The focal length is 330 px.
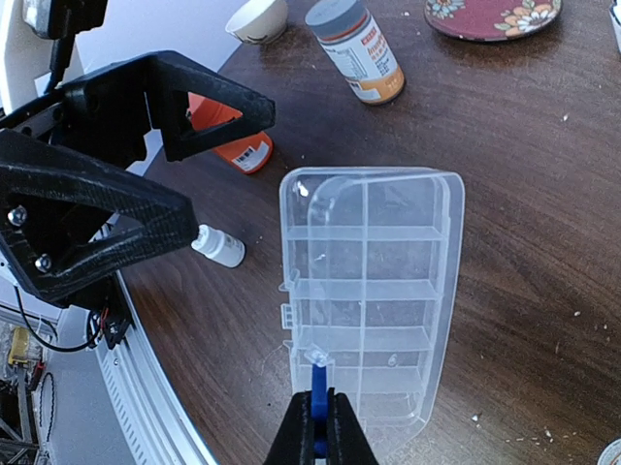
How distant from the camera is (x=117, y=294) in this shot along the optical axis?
0.428 metres

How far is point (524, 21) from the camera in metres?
0.239

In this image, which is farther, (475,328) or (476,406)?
(475,328)

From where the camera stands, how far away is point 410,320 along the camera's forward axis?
136mm

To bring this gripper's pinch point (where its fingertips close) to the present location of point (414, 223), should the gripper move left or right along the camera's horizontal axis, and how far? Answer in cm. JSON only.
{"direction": "right", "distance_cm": 3.8}

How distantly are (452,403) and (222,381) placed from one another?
20.4 centimetres

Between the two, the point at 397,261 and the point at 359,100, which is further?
the point at 359,100

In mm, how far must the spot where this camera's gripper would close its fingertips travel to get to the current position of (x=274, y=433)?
179

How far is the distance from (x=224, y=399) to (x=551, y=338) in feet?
0.883

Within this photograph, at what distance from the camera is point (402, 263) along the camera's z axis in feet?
0.427

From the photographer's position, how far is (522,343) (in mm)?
167

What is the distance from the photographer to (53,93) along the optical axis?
0.115 m

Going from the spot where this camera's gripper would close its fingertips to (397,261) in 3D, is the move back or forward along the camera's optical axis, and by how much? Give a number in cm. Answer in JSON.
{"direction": "forward", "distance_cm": 3.8}

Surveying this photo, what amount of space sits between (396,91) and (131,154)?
0.241 meters

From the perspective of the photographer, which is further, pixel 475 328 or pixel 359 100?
pixel 359 100

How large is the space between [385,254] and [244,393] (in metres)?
0.208

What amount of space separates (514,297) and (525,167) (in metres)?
0.097

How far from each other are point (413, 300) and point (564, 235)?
0.132 metres

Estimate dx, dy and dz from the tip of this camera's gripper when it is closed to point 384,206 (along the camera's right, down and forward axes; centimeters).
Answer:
(2.5, -6.3, 3.3)

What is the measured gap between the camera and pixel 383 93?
292mm

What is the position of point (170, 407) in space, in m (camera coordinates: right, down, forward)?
(-0.159, 0.195, 0.301)

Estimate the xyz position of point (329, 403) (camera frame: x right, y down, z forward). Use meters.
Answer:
(0.004, 0.047, 0.081)

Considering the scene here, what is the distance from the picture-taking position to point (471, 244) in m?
0.210

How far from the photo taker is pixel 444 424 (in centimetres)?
17.2

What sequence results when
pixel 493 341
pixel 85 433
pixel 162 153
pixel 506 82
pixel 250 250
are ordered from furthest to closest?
pixel 162 153
pixel 85 433
pixel 250 250
pixel 506 82
pixel 493 341

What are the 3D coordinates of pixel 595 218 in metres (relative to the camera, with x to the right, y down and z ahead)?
(0.188, -0.008, 0.165)

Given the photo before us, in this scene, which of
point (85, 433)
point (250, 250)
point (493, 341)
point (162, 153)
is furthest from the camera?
point (162, 153)
